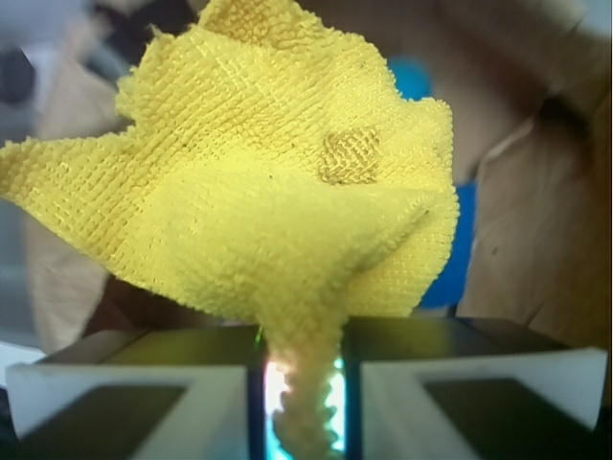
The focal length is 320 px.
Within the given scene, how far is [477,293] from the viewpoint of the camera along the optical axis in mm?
191

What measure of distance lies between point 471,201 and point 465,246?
0.03 meters

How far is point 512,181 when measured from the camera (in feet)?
0.60

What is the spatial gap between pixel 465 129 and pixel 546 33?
2.73 inches

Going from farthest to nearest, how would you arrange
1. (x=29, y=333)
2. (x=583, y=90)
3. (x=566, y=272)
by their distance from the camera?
1. (x=29, y=333)
2. (x=566, y=272)
3. (x=583, y=90)

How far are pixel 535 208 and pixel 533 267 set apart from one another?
0.122 feet

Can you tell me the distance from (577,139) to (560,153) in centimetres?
1.2

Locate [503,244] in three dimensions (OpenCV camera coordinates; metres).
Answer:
(0.131, 0.006, 0.190)

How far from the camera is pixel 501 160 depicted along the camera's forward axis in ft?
0.59

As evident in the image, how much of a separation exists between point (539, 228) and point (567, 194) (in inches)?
1.01

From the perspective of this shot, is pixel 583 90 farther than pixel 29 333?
No

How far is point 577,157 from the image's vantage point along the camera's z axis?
171 mm

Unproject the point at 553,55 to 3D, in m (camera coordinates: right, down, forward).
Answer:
(0.115, -0.079, 0.124)

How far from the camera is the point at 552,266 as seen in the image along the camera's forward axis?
182mm

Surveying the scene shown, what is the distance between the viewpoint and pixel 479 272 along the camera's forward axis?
191mm

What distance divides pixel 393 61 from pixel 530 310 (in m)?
0.17

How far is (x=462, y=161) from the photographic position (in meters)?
0.18

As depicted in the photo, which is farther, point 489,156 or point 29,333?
point 29,333

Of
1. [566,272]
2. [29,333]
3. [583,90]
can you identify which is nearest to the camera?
[583,90]

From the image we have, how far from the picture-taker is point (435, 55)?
16.6 centimetres

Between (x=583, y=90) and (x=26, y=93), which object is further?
(x=26, y=93)

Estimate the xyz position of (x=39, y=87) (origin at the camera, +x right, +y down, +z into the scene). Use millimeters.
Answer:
(-176, -103, 203)

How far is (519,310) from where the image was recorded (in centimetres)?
19.3
